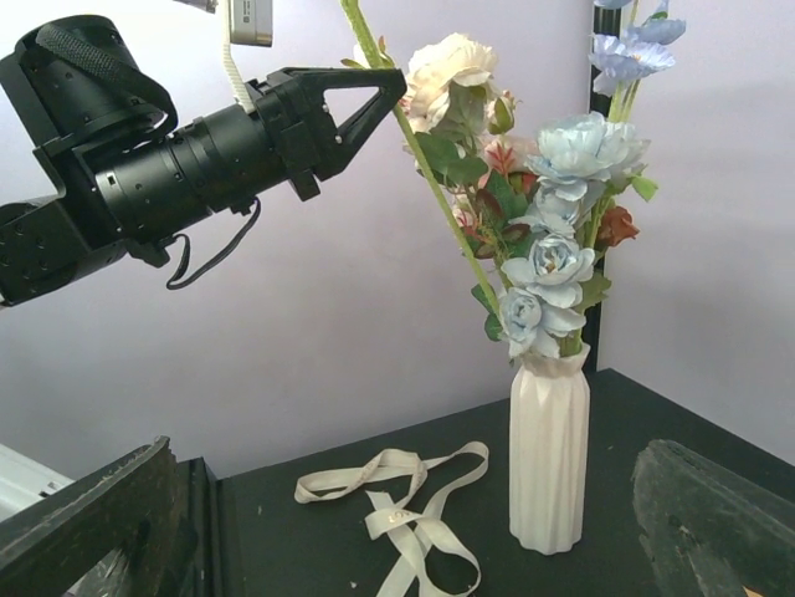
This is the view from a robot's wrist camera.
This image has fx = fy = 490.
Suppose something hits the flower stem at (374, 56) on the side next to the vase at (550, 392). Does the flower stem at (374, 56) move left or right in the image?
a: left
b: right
a

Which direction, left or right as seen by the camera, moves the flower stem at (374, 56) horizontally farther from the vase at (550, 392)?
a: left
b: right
a

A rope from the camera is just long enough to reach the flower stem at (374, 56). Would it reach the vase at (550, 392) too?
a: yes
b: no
b

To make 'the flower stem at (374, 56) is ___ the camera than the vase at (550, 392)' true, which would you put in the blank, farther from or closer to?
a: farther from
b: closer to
b

